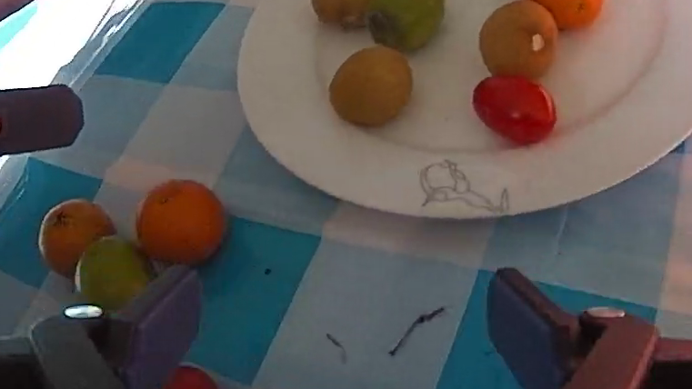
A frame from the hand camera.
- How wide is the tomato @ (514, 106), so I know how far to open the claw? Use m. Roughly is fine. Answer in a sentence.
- The span of the tomato @ (514, 106) from edge to edge is 0.02 m.
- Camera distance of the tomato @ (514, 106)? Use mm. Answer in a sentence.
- The range from the camera to the tomato @ (514, 106) is 212 mm.
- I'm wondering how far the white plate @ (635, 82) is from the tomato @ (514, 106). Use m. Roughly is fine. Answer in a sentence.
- The distance from the tomato @ (514, 106) to the white plate @ (635, 82) is 0.05 m.
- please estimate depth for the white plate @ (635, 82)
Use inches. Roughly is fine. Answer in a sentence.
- The white plate @ (635, 82) lies at roughly 9 in from the camera.
